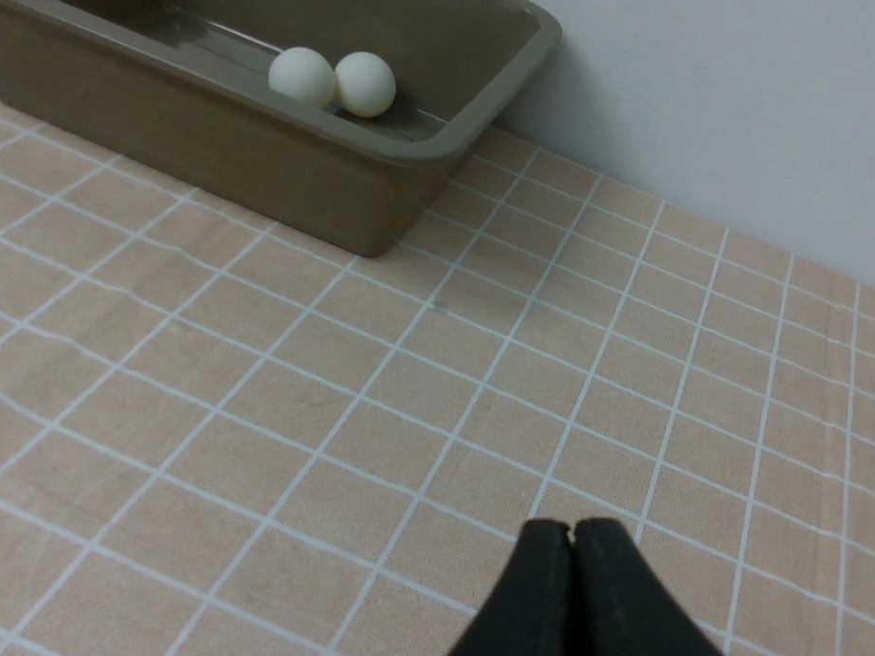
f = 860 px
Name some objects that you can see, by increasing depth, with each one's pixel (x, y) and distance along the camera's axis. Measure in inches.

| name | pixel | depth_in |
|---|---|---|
| white ball | [301, 73] | 21.0 |
| white ball | [365, 83] | 21.9 |

